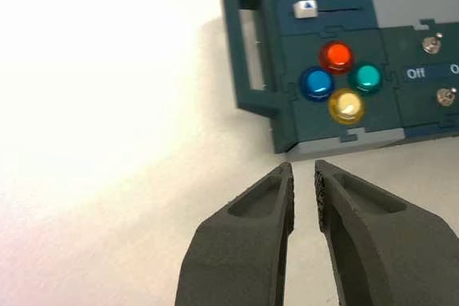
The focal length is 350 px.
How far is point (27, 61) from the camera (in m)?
0.36
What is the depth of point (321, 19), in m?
0.33
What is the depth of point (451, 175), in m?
0.41
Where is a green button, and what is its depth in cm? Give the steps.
Pixel: (366, 78)
Endpoints: (365, 65), (370, 90)
Apparent size = √((370 - 365)² + (90 - 65)²) = 25 px
Physical size ≈ 2.4 cm
Depth = focal length · physical size / apparent size = 350 · 2.4 / 25 = 33.6 cm
